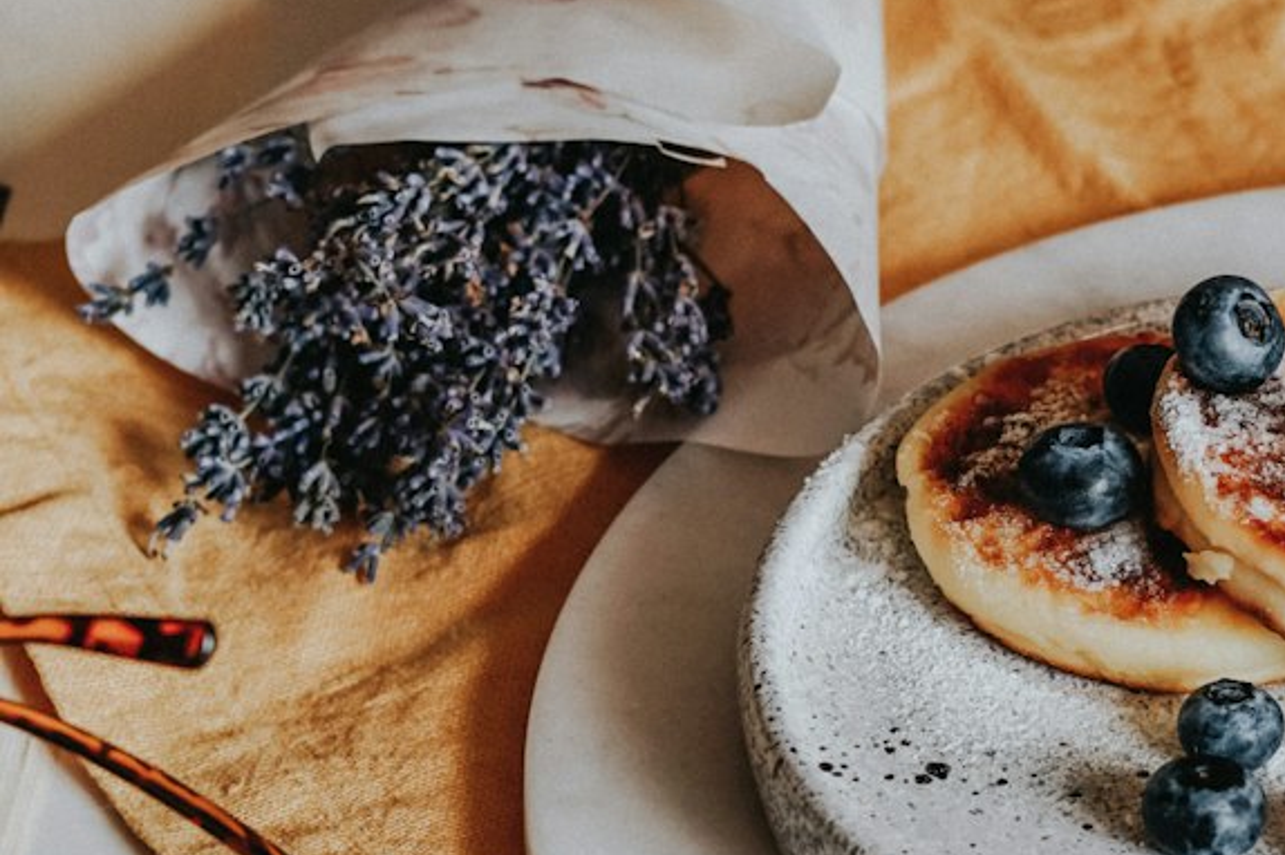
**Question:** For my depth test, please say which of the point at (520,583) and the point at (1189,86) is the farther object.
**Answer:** the point at (1189,86)

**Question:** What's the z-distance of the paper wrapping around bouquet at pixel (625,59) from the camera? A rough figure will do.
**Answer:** about 88 cm

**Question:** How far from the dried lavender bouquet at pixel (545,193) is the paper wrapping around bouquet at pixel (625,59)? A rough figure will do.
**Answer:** about 3 cm

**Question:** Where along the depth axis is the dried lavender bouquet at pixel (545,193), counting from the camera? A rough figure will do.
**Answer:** about 88 cm

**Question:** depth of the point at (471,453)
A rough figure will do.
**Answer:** about 87 cm

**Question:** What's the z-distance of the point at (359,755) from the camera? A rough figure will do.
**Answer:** about 83 cm

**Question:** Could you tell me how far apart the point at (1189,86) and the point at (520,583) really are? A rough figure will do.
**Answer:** about 22 cm

